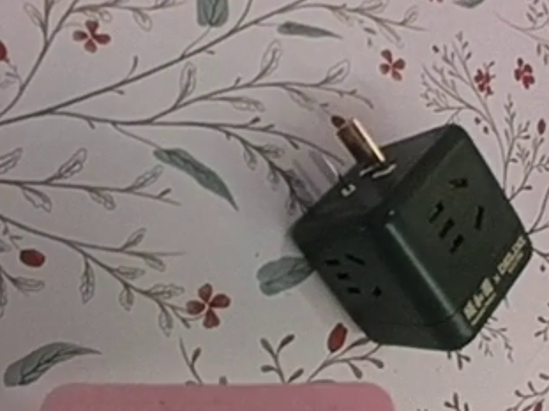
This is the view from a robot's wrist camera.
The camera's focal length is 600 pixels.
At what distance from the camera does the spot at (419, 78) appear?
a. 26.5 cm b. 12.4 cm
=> a
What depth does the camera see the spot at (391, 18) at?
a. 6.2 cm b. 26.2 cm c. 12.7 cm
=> b
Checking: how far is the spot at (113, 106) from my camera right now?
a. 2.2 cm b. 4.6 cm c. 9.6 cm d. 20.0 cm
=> d
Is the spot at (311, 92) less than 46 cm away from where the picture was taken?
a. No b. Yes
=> b
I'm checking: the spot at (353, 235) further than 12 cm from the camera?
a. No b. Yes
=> b
